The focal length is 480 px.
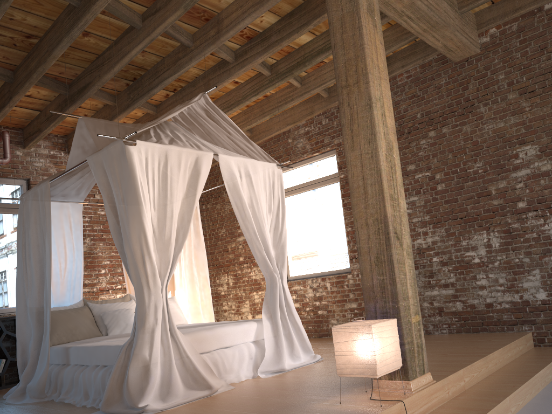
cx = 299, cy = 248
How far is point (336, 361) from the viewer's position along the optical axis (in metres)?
3.08

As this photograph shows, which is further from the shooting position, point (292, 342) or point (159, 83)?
point (159, 83)

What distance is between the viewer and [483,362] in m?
4.00

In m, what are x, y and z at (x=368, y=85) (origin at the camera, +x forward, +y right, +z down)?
(3.32, 0.48, -1.13)

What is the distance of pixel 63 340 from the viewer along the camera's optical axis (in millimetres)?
4940

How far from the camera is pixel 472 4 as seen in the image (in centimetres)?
482

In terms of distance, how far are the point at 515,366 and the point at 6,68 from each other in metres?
5.92

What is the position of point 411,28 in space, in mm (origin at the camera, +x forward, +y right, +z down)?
(4599, 1068, -2121)

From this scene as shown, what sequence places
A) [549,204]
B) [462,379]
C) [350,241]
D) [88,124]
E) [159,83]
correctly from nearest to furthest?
[462,379] → [88,124] → [549,204] → [159,83] → [350,241]

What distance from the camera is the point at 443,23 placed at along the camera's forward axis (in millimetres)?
4583

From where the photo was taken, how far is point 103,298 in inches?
277

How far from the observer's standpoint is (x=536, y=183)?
504 cm

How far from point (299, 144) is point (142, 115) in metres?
2.30

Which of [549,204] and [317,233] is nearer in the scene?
[549,204]

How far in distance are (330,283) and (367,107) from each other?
3.83 metres

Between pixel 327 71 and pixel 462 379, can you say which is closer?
pixel 462 379

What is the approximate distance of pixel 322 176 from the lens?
23.1 feet

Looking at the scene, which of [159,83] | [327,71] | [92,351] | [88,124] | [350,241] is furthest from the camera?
[350,241]

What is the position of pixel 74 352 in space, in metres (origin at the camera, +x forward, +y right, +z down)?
(4.44, -2.10, 0.97)

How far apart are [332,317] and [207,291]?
1.89 metres

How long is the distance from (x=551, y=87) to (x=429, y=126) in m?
1.36

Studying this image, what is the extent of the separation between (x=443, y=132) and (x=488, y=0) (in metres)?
1.45

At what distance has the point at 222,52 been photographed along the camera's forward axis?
204 inches
